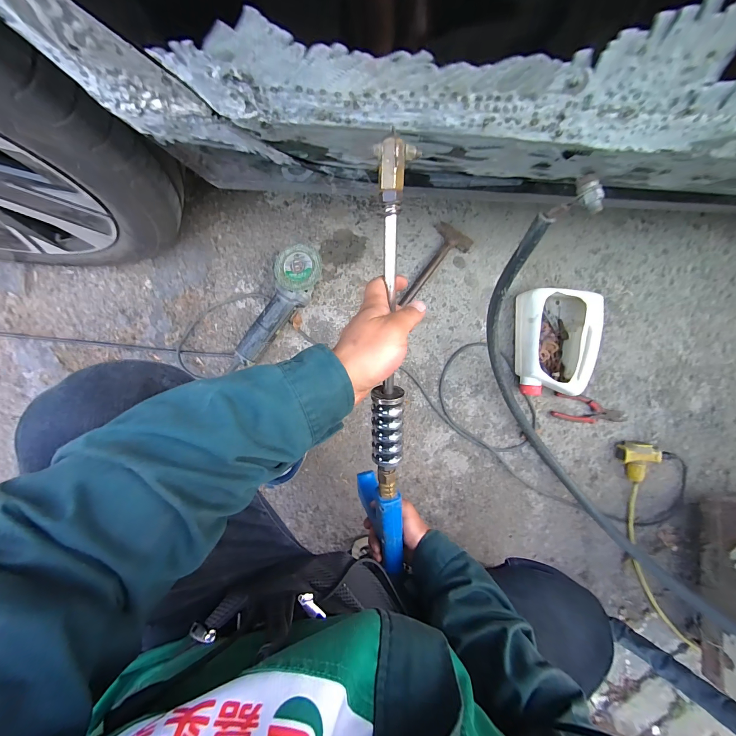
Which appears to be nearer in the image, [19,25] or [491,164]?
[19,25]

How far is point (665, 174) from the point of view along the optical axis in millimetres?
363

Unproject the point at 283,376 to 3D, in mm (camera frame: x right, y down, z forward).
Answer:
(-66, 7, 246)

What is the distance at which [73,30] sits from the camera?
22.3 cm

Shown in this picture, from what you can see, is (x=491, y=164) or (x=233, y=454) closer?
(x=233, y=454)

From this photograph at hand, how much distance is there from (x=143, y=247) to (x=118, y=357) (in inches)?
11.40

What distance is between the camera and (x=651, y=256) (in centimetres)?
75.7

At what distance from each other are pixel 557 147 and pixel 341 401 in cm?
33.0

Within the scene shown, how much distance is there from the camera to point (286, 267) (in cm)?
64.1

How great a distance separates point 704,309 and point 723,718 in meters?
0.79

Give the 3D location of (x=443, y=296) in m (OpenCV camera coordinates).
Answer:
(0.179, -0.168, 0.740)

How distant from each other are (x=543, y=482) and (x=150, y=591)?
0.78 m

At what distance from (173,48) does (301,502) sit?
73.4 cm

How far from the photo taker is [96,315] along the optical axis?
2.368ft

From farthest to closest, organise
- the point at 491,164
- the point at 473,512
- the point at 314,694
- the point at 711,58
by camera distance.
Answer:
the point at 473,512
the point at 491,164
the point at 711,58
the point at 314,694

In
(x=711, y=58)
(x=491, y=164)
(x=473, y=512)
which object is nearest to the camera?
(x=711, y=58)

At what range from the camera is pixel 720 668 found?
2.040 feet

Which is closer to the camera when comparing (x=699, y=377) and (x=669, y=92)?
(x=669, y=92)

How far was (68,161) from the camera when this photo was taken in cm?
35.7

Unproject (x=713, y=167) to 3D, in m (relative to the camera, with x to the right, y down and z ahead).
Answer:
(0.377, -0.219, 0.342)

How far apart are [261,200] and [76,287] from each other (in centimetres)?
47.2

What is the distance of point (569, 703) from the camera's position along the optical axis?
0.989ft

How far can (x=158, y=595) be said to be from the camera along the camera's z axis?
0.692 feet
